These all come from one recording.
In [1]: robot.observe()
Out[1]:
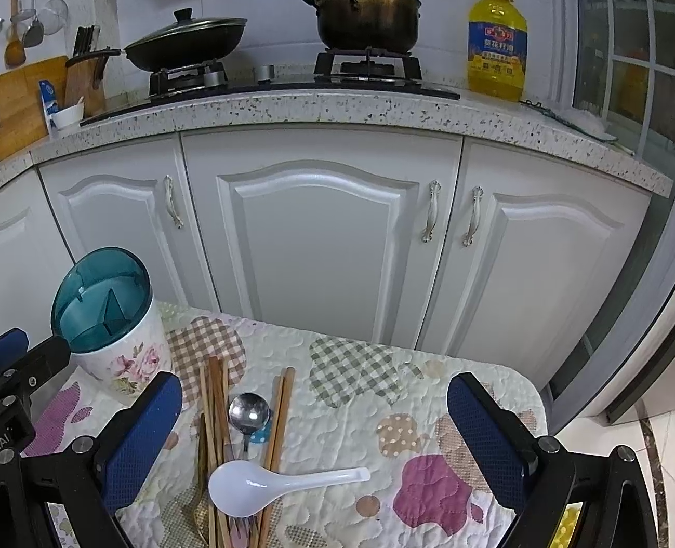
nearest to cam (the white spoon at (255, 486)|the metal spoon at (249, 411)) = white spoon
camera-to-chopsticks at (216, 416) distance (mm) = 282
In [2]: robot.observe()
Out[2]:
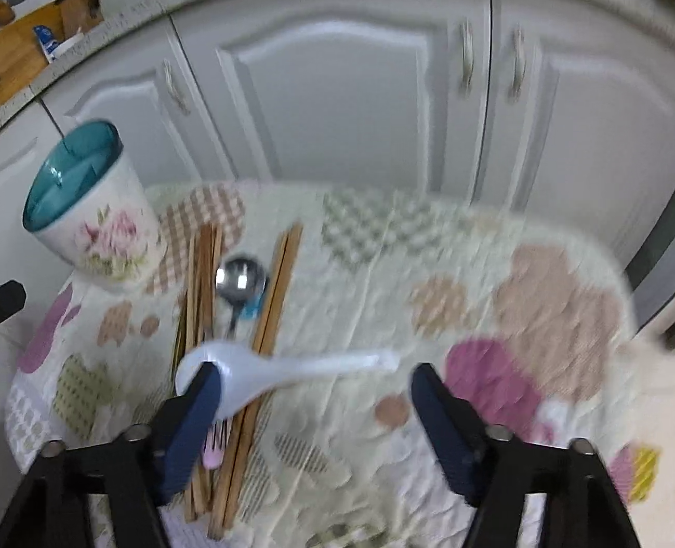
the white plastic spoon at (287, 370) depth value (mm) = 201
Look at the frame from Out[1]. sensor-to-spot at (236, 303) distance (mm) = 668
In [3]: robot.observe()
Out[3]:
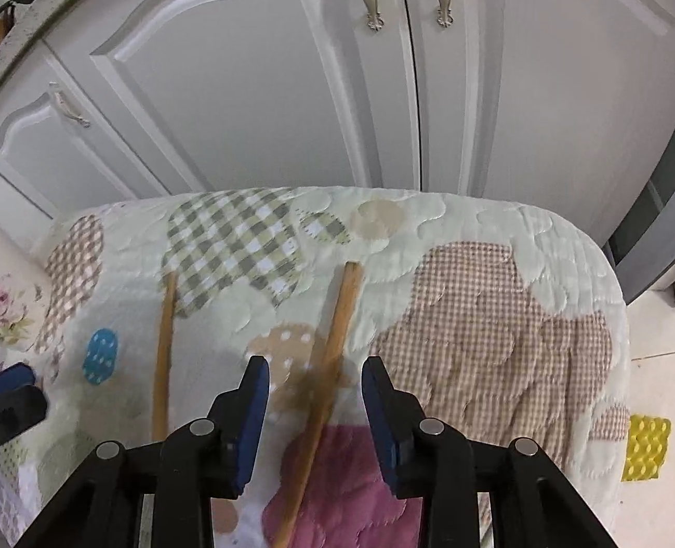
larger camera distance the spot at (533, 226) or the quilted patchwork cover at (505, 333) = spot at (533, 226)
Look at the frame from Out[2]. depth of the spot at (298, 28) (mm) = 334
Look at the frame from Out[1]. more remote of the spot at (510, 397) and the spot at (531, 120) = spot at (531, 120)
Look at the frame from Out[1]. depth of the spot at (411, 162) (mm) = 443
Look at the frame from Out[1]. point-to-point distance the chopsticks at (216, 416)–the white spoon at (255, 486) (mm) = 86
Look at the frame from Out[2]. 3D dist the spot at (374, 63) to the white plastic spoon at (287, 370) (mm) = 393
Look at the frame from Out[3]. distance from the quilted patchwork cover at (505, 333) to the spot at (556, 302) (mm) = 33
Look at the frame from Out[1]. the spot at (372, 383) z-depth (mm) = 330
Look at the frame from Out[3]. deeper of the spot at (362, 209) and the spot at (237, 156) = spot at (237, 156)
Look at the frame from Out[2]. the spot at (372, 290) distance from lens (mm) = 229
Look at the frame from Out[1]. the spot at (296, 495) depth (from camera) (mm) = 231
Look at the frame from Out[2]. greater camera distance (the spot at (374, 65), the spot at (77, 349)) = spot at (374, 65)
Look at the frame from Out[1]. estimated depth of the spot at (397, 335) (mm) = 672
